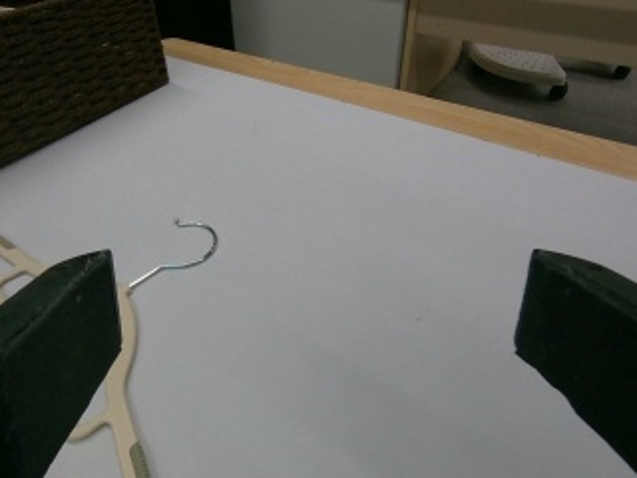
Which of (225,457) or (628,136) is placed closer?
(225,457)

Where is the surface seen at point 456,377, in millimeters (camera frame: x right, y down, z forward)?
(75, 75, 243)

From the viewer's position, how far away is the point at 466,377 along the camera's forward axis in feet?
0.80

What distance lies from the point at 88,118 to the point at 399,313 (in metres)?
0.39

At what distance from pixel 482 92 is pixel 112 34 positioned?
1643 mm

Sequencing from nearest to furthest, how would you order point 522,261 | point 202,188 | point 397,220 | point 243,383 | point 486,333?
point 243,383, point 486,333, point 522,261, point 397,220, point 202,188

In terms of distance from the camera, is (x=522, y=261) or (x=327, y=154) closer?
(x=522, y=261)

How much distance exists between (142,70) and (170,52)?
160 millimetres

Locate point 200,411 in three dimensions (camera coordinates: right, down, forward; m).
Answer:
(-0.064, 0.092, 0.227)

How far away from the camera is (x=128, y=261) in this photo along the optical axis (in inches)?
12.07

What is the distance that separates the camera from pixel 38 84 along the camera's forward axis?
392mm

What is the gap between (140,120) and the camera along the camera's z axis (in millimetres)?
460

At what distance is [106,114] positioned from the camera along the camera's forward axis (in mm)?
466

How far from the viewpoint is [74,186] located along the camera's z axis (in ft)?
1.23

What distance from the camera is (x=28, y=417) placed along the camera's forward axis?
58 millimetres

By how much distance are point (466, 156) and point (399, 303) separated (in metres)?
0.18

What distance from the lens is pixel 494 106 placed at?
170.3 centimetres

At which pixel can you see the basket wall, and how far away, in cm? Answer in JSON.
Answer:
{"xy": [6, 90], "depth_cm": 37.1}
